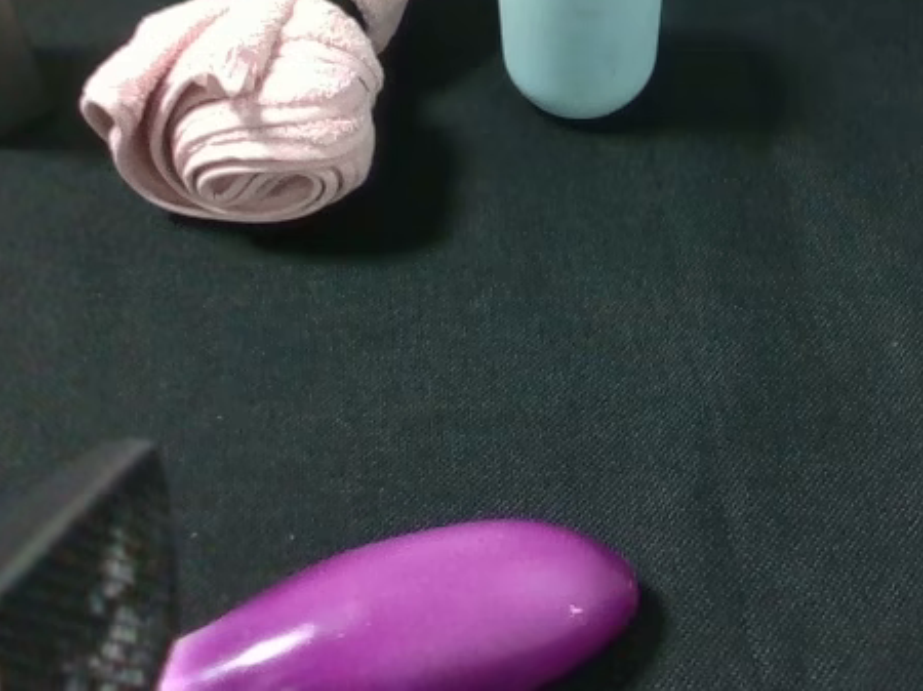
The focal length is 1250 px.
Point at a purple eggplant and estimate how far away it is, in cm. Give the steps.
Pixel: (415, 610)
Edge pixels: (241, 604), (636, 604)
Size in the image = 636 - 241 = 395 px
Physical size ≈ 11.2 cm
Distance = focal length * physical size / size in the image = 1250 * 11.2 / 395 = 35.4 cm
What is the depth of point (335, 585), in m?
0.35
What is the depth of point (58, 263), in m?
0.47
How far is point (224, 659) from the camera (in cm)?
33.4
